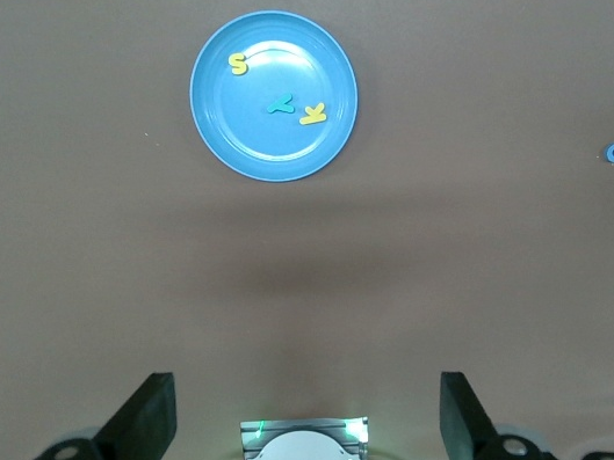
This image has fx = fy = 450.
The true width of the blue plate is 0.196 m.
